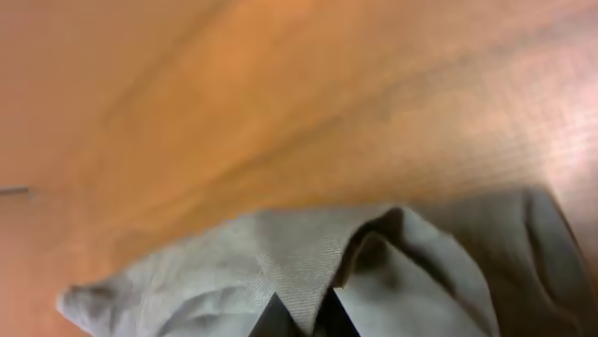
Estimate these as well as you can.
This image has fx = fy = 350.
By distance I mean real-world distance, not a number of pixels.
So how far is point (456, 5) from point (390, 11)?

4.1 centimeters

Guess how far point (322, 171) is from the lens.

25.3 centimeters

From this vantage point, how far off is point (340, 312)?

7.2 centimeters

